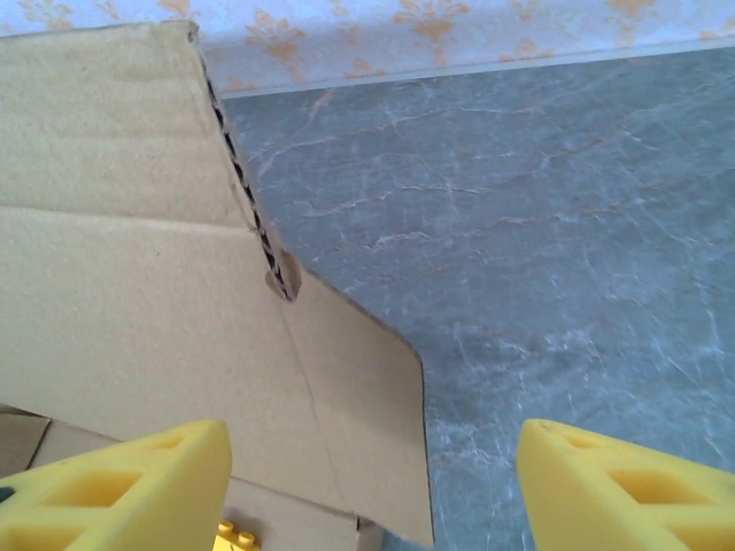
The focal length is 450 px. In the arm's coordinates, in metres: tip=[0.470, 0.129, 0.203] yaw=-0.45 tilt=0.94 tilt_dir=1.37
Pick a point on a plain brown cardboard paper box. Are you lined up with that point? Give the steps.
Plain brown cardboard paper box: pixel (146, 326)
Where the gripper would land if lowered vertically: (429, 455)
Offset right in the picture ≈ -0.102 m
Offset up in the picture ≈ 0.046 m
Picture right, in the arm's axes = (cos(yaw), sin(yaw)) = (cos(-0.45), sin(-0.45)) = (0.900, -0.435)
Picture up, in the arm's axes = (-sin(yaw), cos(yaw)) = (0.435, 0.900)
Move = offset right × picture right + offset up × picture up = -0.102 × (0.900, -0.435) + 0.046 × (0.435, 0.900) = (-0.072, 0.086) m
New position = tip + move = (0.470, 0.129) + (-0.072, 0.086) = (0.398, 0.215) m
Distance to move = √((-0.072)² + 0.086²) = 0.112 m
Lined up (within 0.02 m)? 0.112 ≥ 0.02, so no
